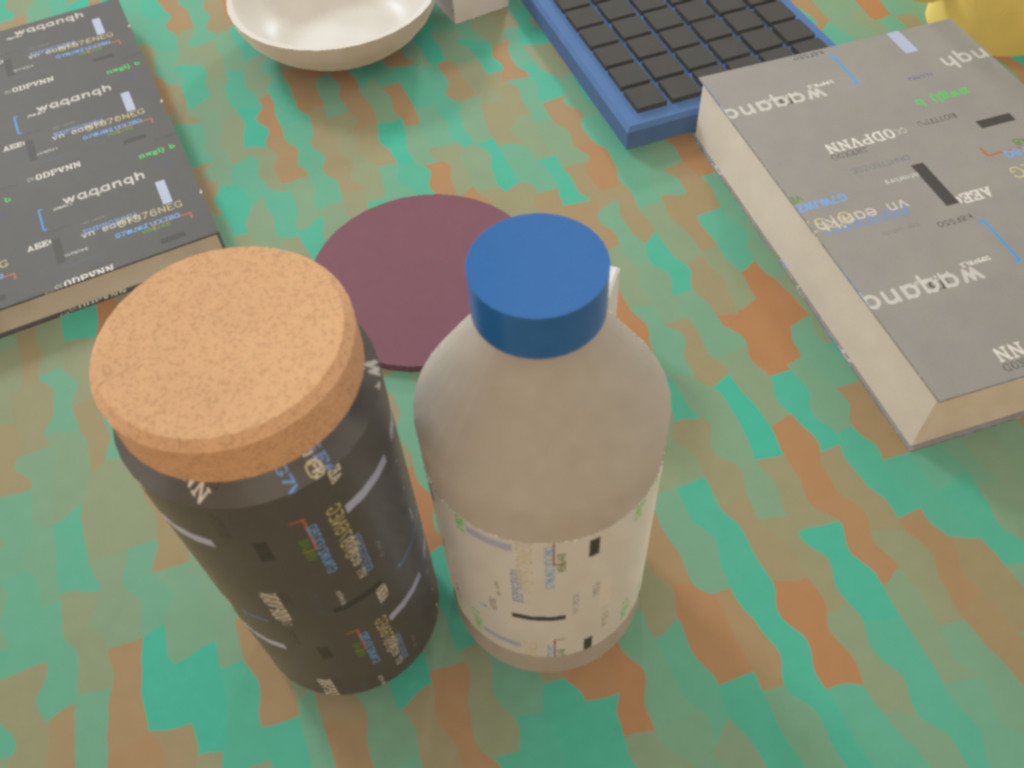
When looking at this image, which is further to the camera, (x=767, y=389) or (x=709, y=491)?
(x=767, y=389)

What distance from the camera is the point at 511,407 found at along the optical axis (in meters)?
0.196

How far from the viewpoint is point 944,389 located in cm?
31.2

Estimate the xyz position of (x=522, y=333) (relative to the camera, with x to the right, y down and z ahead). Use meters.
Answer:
(0.002, -0.010, 0.180)

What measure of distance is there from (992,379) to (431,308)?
0.217 meters

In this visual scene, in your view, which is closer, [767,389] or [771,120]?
[767,389]

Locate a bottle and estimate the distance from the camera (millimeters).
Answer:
(543,447), 198 millimeters

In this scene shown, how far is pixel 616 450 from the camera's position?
0.204 meters

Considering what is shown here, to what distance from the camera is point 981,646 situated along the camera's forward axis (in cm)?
29.2

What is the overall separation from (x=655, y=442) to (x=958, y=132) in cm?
27.2

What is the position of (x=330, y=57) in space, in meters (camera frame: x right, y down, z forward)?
(-0.093, -0.168, 0.460)

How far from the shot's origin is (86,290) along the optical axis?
15.52 inches

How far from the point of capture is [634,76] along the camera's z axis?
45.3 cm

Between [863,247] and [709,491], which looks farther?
[863,247]

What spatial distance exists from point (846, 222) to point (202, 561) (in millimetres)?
278

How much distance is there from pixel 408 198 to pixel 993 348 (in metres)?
0.257

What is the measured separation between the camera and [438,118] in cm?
46.7

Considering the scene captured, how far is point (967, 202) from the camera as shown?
36.6 centimetres
